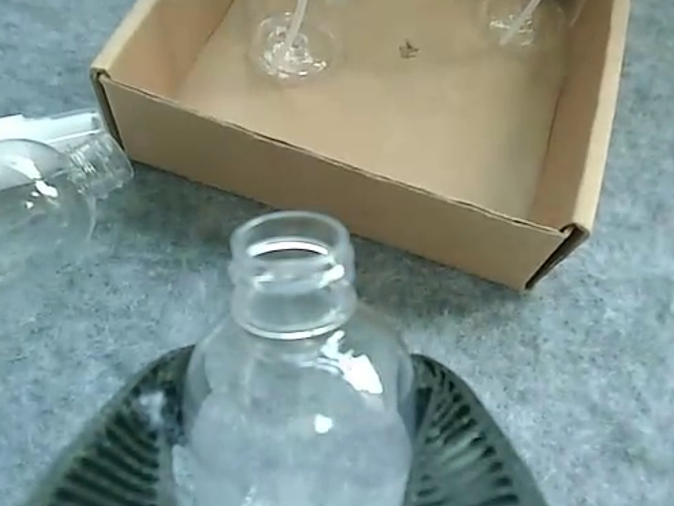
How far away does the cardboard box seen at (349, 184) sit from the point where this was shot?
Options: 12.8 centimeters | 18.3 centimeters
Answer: 18.3 centimeters
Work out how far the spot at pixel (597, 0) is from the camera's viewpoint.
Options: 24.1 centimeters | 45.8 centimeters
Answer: 24.1 centimeters
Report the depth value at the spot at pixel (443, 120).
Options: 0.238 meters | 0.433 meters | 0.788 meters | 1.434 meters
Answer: 0.238 meters
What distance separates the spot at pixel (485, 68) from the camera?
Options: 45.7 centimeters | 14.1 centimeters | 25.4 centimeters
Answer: 25.4 centimeters
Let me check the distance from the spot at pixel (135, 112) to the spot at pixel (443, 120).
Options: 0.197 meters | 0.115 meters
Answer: 0.115 meters
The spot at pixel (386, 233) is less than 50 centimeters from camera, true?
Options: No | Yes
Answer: Yes
